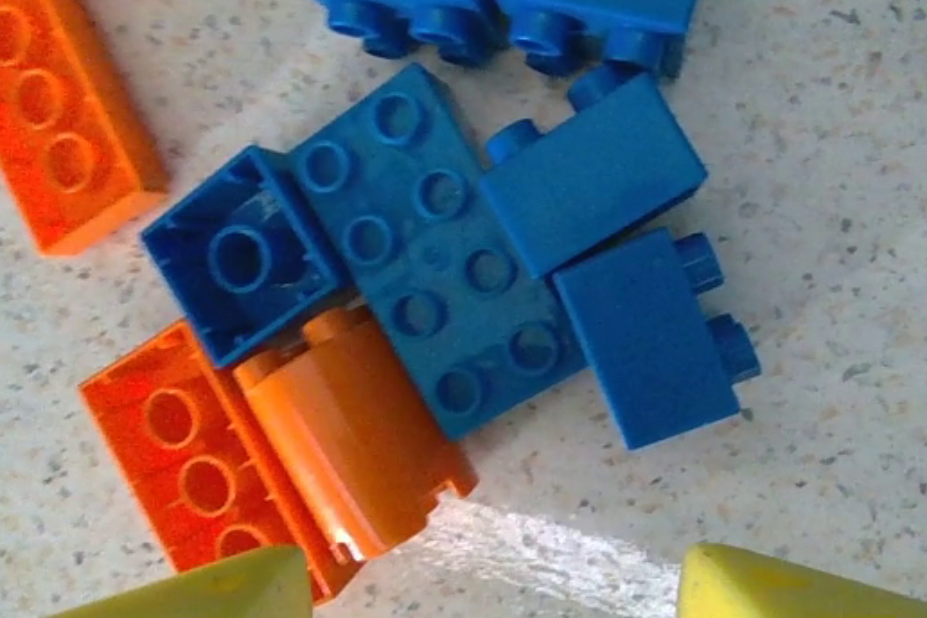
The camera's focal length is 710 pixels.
### Which way would you flick the blue legos @ (444, 268), left or right from the camera's view, to widen its gap to the orange legos @ (42, 78)?
(A) right (B) left
A

### Trimming the image upward from its lower edge, which of the orange legos @ (42, 78) or the blue legos @ (444, 268) is the last to be trimmed off?
(A) the blue legos (B) the orange legos
B

### If the photo were read like a map with north at the top, which of the orange legos @ (42, 78) or the blue legos @ (444, 268) would be further south?
(A) the blue legos (B) the orange legos
A

### Rotate the picture 270 degrees clockwise. Does the orange legos @ (42, 78) end up above or below the blue legos @ (444, 268)?
(A) above (B) below
B

